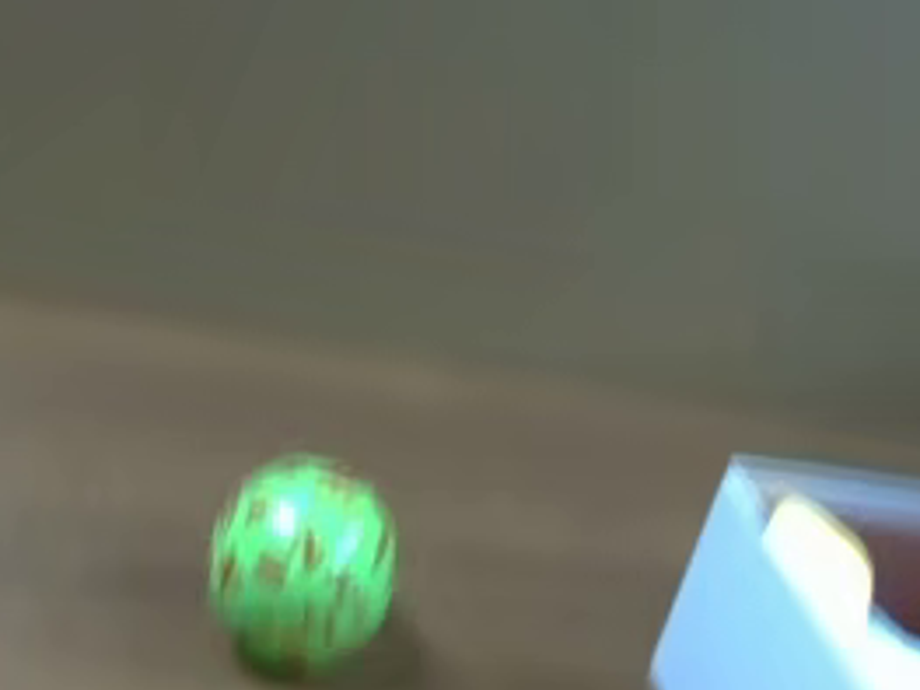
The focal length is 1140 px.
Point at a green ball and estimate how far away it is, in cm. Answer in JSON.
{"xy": [306, 527], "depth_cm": 36.8}
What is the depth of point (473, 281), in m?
0.63
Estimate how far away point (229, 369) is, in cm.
59.7
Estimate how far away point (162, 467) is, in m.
0.50
